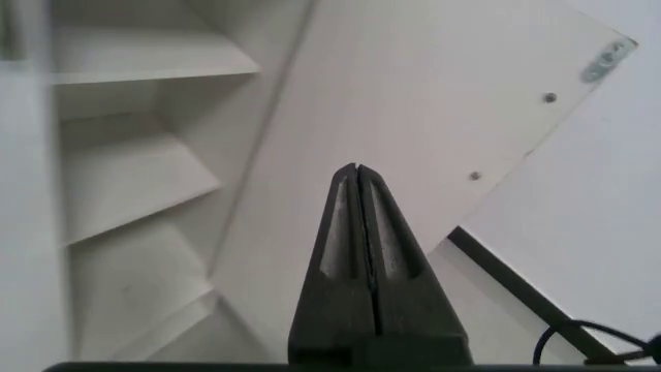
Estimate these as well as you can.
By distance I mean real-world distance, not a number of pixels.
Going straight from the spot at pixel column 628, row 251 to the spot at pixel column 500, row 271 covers 33.7 cm.
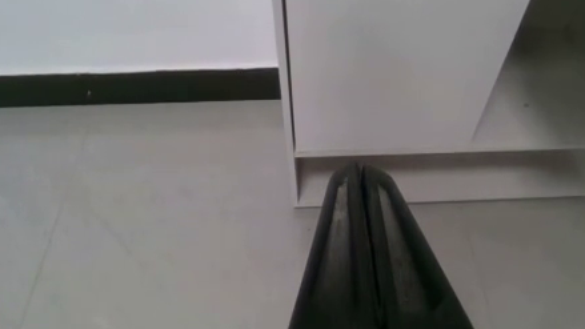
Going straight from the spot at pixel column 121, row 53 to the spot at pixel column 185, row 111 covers 13.3 cm.
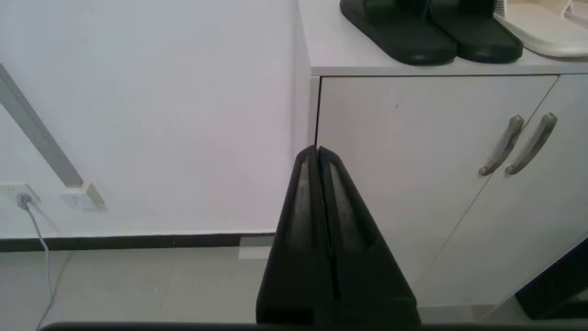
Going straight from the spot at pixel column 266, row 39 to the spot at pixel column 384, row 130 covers 29.3 cm.
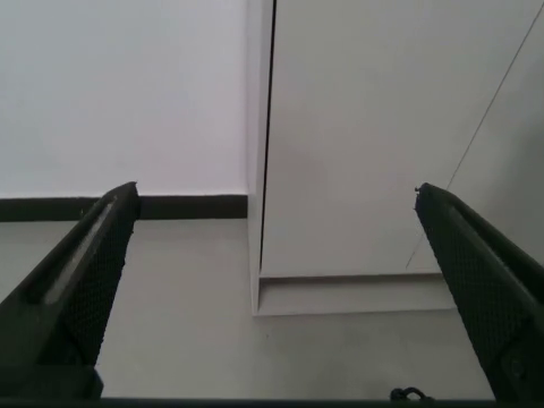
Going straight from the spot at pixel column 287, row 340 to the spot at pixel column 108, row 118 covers 48.7 cm.
